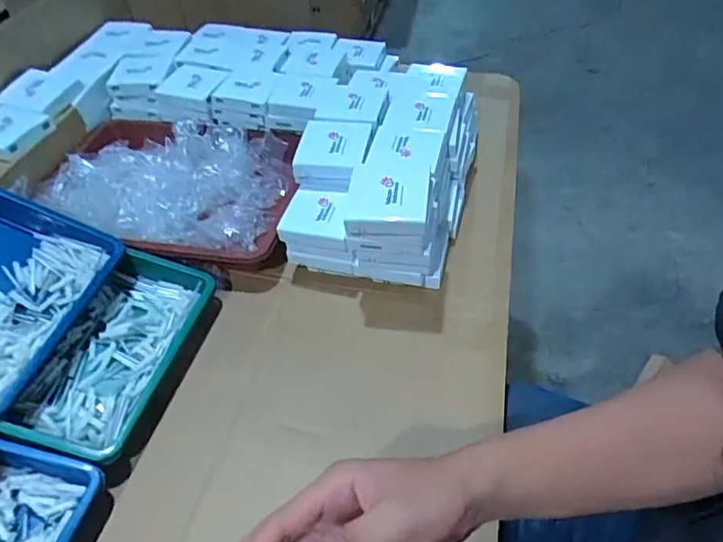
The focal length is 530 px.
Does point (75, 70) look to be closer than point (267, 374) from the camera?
No

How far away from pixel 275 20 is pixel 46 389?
2.374 ft

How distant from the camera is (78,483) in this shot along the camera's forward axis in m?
0.485

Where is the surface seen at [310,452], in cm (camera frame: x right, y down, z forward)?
(-5.1, 18.4, 54.0)

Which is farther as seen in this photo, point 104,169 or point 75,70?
point 75,70

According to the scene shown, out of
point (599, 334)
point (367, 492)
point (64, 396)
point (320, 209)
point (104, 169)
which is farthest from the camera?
point (599, 334)

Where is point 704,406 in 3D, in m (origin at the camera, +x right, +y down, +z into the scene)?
(0.245, 0.096, 0.368)

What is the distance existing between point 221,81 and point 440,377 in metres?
0.537

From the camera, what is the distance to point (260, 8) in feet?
3.079

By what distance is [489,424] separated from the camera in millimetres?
524

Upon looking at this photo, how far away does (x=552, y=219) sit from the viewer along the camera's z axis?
172.9cm

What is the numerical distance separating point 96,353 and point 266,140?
36.8cm

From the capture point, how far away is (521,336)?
1.456 m

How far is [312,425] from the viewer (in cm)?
55.3

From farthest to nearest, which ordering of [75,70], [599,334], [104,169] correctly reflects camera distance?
[599,334] → [75,70] → [104,169]

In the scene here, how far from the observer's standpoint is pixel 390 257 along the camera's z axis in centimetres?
59.6

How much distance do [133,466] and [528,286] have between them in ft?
4.000

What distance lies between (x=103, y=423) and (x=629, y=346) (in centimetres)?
140.4

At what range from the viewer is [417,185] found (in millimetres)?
657

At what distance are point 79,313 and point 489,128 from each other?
74.2cm

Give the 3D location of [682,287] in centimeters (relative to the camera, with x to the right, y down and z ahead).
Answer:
(97.2, 5.1, 156.2)

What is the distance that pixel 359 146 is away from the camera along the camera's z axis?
64.0cm

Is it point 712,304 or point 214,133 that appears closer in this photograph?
point 214,133
